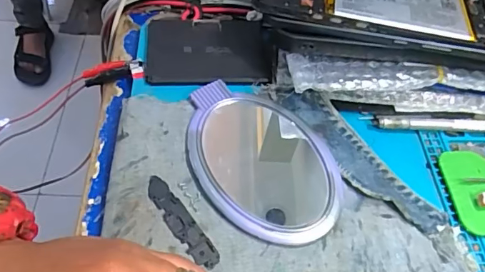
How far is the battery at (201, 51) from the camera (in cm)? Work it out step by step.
Opposite edges: (145, 54), (273, 54)
Physical size ≈ 9.6 cm
Apparent size = 273 - 145 = 128 px
Focal length ≈ 460 px
Distance = focal length · physical size / apparent size = 460 · 9.6 / 128 = 34.5 cm
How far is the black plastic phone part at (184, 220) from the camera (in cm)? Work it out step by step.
Opposite edges: (149, 179), (214, 267)
Physical size ≈ 6.1 cm
Apparent size = √((214 - 149)² + (267 - 179)²) = 109 px
Distance = focal length · physical size / apparent size = 460 · 6.1 / 109 = 25.7 cm
